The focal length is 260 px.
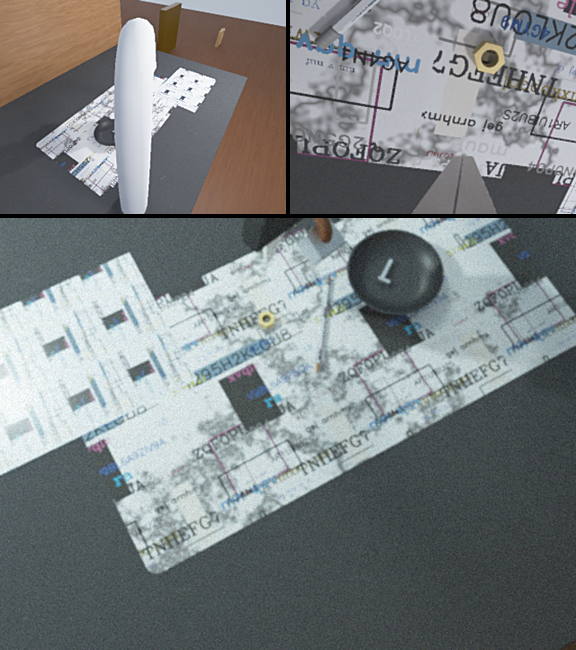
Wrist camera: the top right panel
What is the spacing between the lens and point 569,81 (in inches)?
7.36

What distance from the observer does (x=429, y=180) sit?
0.222 metres

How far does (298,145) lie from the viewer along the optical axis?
206mm

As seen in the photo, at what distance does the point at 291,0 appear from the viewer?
0.167 meters

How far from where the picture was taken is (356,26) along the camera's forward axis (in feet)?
0.567

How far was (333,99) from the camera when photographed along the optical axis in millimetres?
192

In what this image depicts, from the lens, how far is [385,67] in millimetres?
183

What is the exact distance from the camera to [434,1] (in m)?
0.166
